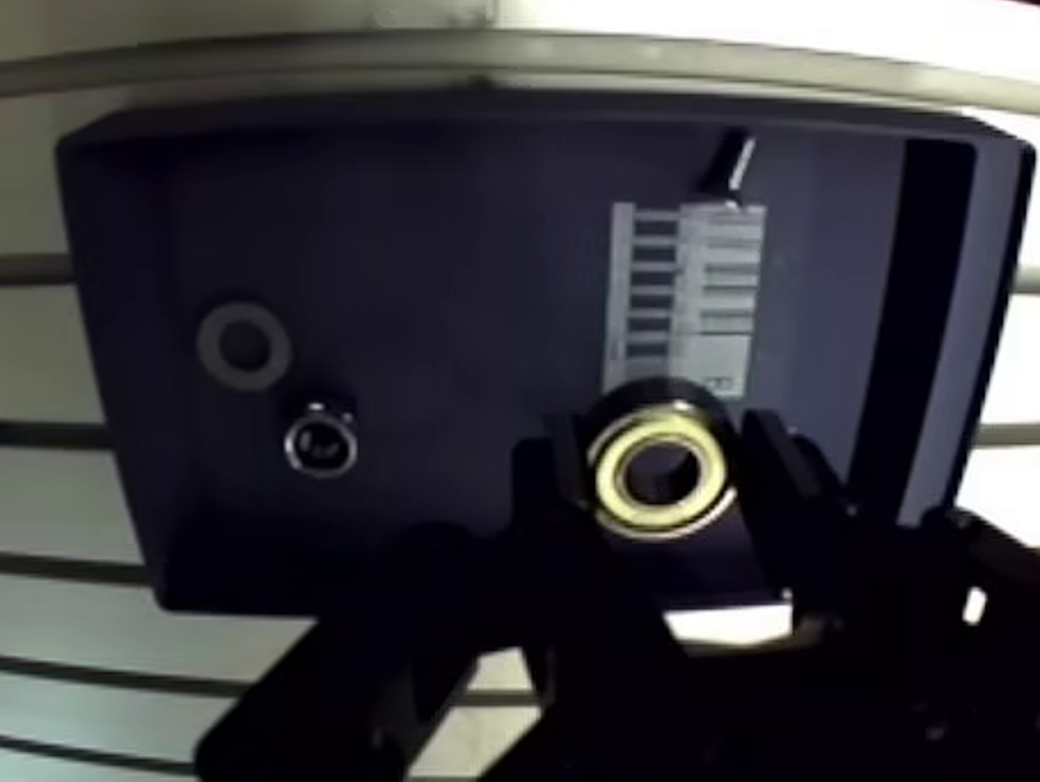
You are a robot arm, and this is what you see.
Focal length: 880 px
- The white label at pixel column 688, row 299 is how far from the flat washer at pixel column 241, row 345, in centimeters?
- 10.7 cm
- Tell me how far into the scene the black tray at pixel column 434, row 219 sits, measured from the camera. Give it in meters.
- 0.195 m
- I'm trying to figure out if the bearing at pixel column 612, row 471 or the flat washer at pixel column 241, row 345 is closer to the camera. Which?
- the bearing
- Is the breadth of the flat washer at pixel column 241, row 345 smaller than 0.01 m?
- no
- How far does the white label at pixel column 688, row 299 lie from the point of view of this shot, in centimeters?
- 20.4 cm
